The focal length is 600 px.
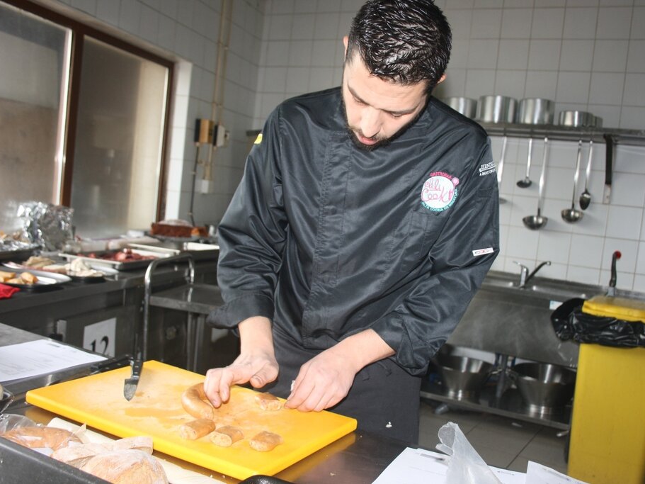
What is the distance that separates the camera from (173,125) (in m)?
4.14

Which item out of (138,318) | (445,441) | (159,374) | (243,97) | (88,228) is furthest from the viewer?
(243,97)

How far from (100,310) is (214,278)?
1036mm

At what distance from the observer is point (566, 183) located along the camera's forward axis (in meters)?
4.01

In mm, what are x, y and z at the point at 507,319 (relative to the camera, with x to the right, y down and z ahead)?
(1078, 450, 3474)

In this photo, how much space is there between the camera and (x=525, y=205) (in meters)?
4.11

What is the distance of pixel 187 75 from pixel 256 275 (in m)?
3.13

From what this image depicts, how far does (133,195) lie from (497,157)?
8.21 feet

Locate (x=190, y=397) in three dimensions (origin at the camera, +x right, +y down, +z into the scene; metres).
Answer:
(-0.22, 0.26, 1.02)

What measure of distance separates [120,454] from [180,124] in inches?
142

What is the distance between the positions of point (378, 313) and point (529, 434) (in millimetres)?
2604

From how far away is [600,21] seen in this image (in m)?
3.95

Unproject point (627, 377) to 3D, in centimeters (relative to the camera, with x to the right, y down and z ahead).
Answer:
(143, 63, 278)

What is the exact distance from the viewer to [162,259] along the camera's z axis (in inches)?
107

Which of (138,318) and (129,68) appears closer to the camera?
(138,318)

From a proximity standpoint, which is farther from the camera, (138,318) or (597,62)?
(597,62)

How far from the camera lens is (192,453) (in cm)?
85

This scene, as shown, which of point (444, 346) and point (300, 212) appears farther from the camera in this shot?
point (444, 346)

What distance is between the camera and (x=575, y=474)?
9.65 ft

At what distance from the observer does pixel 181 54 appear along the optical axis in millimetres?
3968

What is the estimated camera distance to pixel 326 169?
129cm

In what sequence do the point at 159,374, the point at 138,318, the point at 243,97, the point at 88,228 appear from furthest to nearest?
the point at 243,97, the point at 88,228, the point at 138,318, the point at 159,374

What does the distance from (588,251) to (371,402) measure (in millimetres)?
3159
